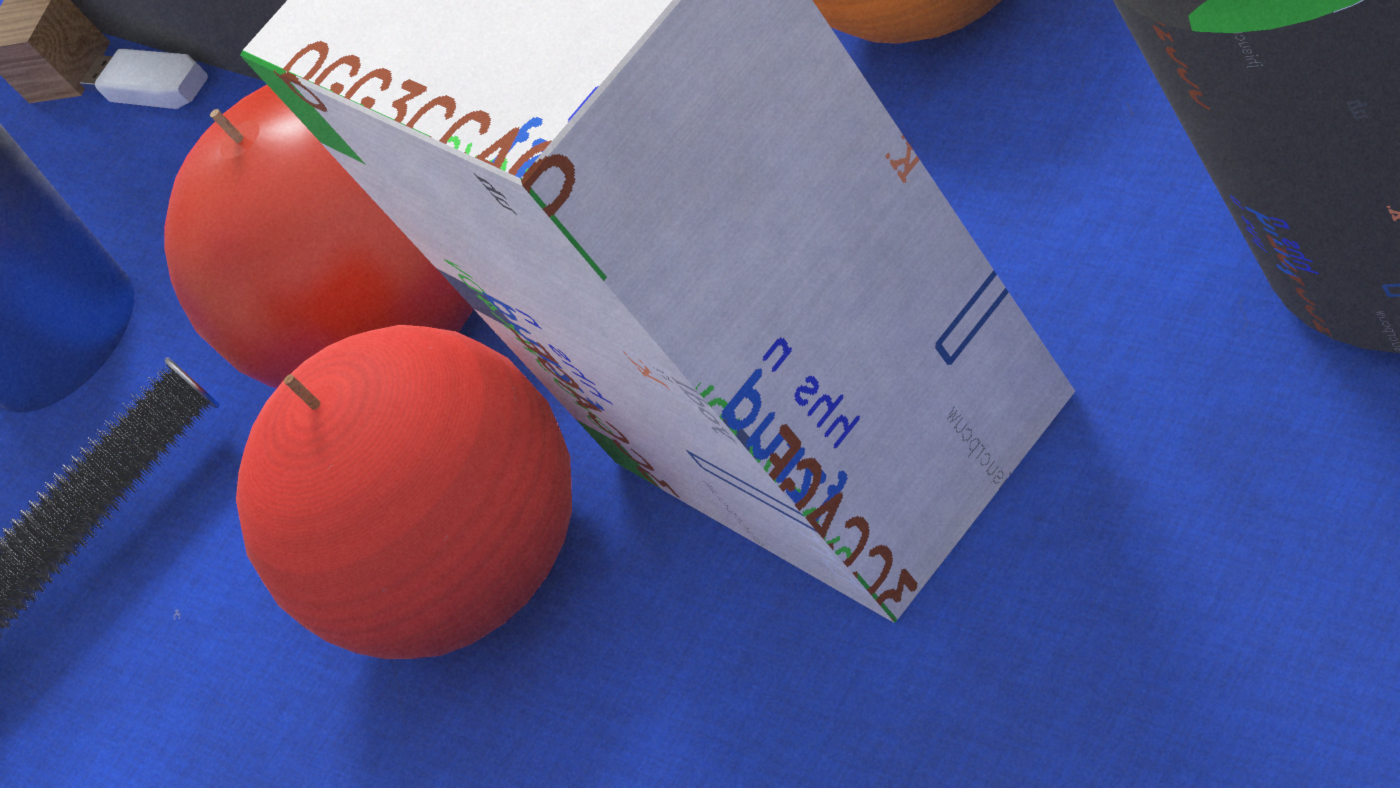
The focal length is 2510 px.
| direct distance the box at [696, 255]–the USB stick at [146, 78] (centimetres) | 38.6 |
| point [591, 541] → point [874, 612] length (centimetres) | 8.4 |
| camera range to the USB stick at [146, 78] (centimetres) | 79.4 |
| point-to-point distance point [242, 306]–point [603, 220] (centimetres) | 19.4 |
